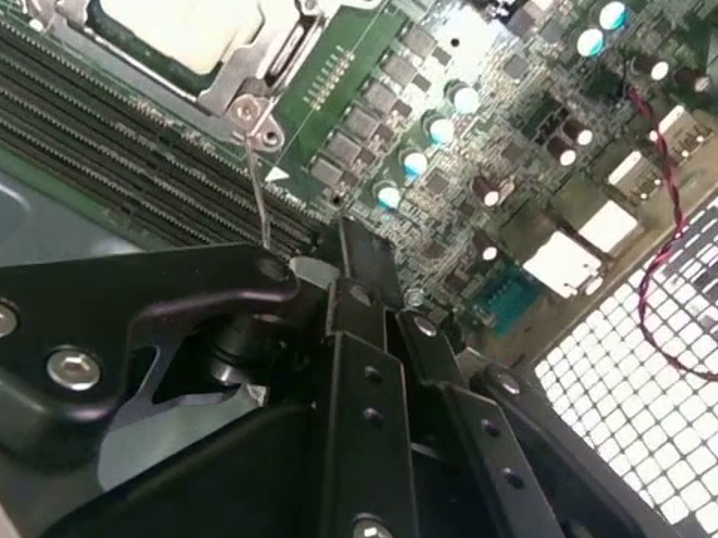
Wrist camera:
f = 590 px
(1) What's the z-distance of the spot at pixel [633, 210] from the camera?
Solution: Roughly 20.7 cm.
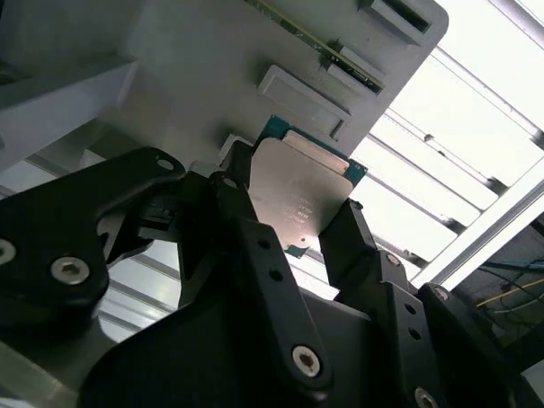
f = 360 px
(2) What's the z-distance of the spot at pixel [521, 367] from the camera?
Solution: Roughly 115.7 cm.
